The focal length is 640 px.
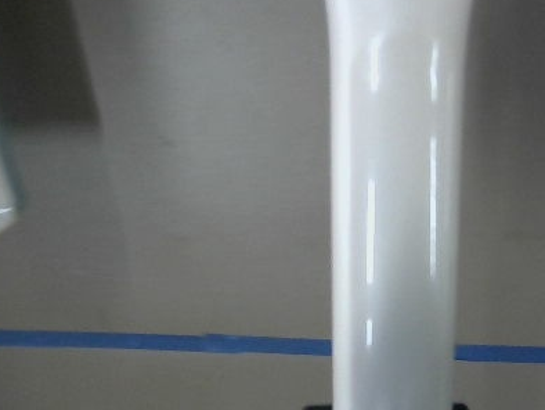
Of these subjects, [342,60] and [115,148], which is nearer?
[342,60]

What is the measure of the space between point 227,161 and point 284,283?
0.06 m

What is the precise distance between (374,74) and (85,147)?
0.605ft

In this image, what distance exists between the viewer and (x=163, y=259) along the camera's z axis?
29.4cm

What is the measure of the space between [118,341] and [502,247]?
0.19 metres

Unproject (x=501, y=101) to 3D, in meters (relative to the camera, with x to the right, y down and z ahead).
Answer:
(0.087, -0.039, 0.236)

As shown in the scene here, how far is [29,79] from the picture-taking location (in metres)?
0.26

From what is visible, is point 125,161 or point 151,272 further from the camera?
point 151,272

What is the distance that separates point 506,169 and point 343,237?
0.487ft

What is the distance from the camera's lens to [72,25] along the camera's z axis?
9.83 inches

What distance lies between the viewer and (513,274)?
0.885ft

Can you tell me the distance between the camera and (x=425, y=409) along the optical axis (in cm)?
12.5

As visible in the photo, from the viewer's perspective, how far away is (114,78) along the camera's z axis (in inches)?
10.12

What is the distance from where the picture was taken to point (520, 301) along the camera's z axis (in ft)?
0.90

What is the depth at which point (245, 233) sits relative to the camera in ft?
0.92

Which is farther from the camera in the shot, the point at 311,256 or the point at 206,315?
the point at 206,315

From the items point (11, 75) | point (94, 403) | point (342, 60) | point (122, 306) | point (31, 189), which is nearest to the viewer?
point (342, 60)

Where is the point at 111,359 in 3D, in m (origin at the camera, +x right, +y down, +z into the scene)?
(-0.079, 0.076, 0.326)

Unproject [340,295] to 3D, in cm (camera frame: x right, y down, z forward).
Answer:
(1.4, 1.8, 12.8)

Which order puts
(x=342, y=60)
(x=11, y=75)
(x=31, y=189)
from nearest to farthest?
(x=342, y=60)
(x=11, y=75)
(x=31, y=189)

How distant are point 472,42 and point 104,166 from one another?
0.16 m

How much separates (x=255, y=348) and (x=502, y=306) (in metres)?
0.12

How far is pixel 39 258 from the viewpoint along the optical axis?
30.3 cm
